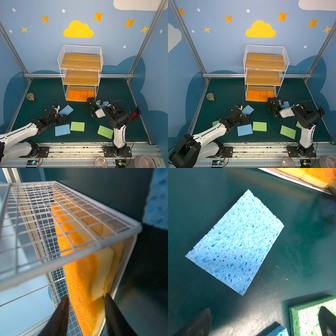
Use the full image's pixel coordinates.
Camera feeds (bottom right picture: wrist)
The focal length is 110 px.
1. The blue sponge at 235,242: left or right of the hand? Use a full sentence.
To line up with the blue sponge at 235,242, the gripper must shift left.
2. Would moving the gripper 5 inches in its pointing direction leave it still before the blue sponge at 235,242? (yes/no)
No
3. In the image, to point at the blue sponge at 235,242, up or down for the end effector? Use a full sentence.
For the jaws to point directly at the blue sponge at 235,242, the camera frame direction is up.
